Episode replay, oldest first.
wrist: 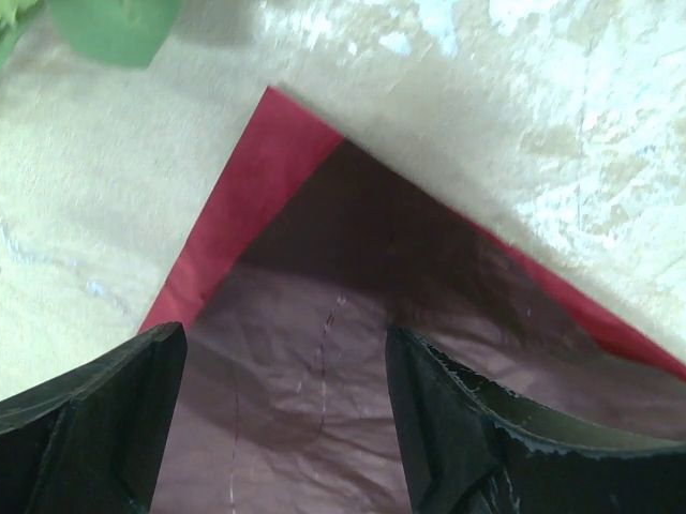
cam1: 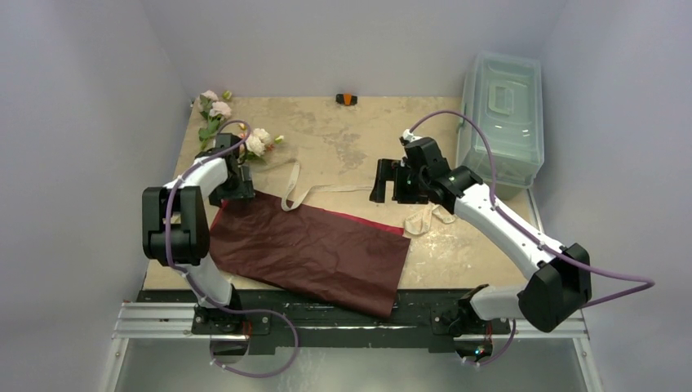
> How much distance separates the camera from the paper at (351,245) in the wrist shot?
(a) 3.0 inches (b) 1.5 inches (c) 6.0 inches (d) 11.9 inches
c
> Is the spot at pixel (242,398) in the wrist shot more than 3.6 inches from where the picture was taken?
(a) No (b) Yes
b
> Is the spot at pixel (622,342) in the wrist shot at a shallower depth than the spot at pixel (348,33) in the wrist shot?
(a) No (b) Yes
a
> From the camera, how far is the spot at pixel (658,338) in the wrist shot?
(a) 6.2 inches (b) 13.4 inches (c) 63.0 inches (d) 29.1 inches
a
